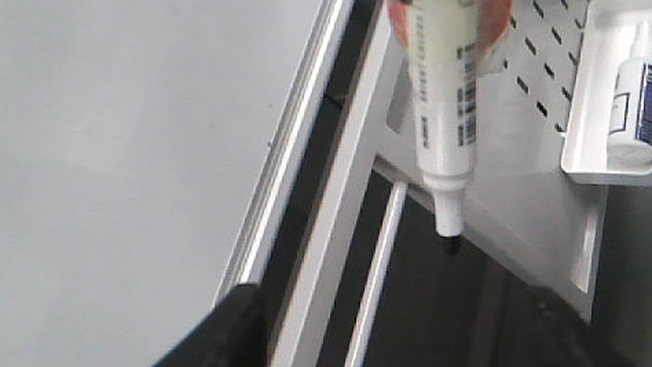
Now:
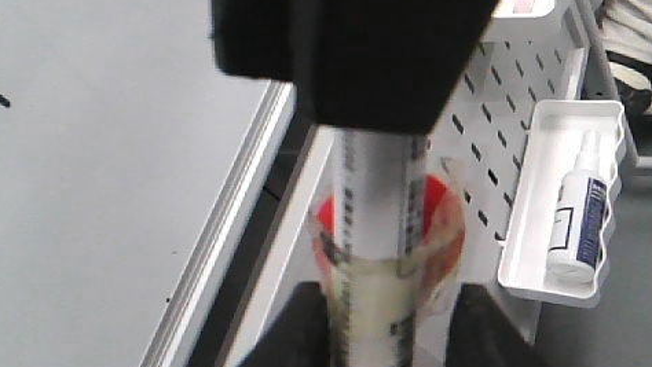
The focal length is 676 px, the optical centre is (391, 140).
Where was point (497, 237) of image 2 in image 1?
[558, 128]
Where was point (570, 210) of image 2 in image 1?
[626, 96]
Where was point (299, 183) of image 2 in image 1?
[367, 59]
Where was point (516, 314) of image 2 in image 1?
[582, 201]
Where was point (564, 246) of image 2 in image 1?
[622, 128]
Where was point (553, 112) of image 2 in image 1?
[607, 9]
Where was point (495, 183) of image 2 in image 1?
[552, 77]
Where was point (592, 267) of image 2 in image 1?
[650, 145]
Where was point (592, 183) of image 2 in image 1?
[647, 68]
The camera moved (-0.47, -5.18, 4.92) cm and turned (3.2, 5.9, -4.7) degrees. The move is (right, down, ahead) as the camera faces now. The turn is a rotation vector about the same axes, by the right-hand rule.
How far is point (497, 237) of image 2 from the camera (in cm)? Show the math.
Same point in image 1: (558, 128)
Lens distortion: small
Without the rotation = (558, 128) rotated by (-3.2, -5.9, 4.7) degrees = (485, 176)
Disparity in y = 176 - 237 = -61 px
Pixels from centre = 176 - 140 = 36 px
Depth = (focal length · move down - pixels from centre · move ahead) / disparity = (676 · (-5.18) - 36 · 4.92) / (-61) = (-3501.68 - 177.12) / (-61) = -3678.8 / (-61) = 60.3 cm
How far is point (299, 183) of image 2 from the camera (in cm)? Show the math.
Same point in image 1: (367, 59)
Lens distortion: small
Without the rotation = (367, 59) rotated by (-3.2, -5.9, 4.7) degrees = (302, 92)
Disparity in y = 92 - 183 = -91 px
Pixels from centre = 92 - 140 = -48 px
Depth = (focal length · move down - pixels from centre · move ahead) / disparity = (676 · (-5.18) - (-48) · 4.92) / (-91) = (-3501.68 - (-236.16)) / (-91) = -3265.52 / (-91) = 35.9 cm
